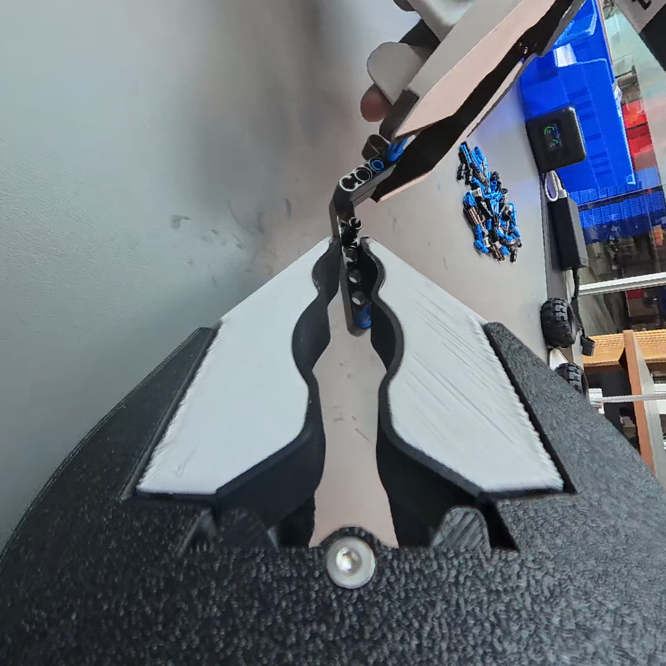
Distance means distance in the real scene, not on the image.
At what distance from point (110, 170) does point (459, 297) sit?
0.23 meters

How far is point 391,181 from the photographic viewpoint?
0.561 feet

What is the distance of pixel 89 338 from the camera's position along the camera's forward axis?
0.364ft

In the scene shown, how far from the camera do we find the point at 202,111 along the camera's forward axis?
14.2 cm

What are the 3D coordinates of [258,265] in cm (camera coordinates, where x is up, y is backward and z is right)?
(2.6, -15.5, -2.7)

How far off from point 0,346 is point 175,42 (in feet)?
0.35

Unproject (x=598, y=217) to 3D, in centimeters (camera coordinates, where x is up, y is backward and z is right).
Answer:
(125.0, -434.5, 285.0)

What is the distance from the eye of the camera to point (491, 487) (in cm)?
6.6

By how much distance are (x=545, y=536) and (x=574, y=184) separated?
0.80 meters

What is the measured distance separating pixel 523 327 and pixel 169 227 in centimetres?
36.2

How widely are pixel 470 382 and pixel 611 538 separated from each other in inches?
1.23

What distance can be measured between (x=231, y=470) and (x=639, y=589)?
0.184ft

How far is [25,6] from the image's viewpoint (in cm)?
10.3

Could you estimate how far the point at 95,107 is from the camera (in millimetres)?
115

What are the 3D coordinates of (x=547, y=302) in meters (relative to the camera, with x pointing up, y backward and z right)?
(0.037, -0.462, 0.239)

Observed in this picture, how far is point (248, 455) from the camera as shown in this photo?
0.235ft

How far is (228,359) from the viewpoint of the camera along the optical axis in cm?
8.9

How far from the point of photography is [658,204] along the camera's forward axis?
3.91m
